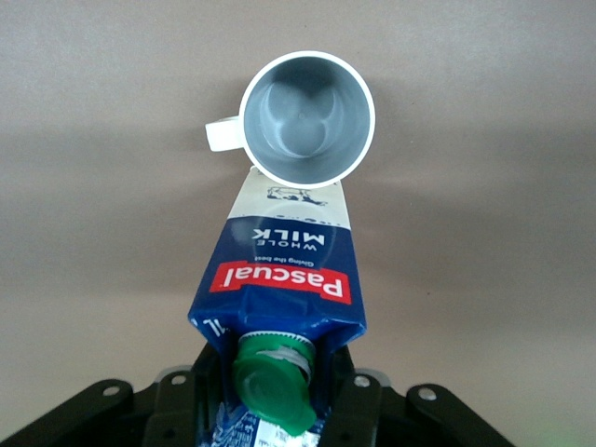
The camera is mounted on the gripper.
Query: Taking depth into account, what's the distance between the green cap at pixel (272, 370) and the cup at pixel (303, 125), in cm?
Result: 22.8
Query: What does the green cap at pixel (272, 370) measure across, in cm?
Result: 2.7
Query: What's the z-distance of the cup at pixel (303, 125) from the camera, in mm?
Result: 308
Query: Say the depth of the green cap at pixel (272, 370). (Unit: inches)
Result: 5.0
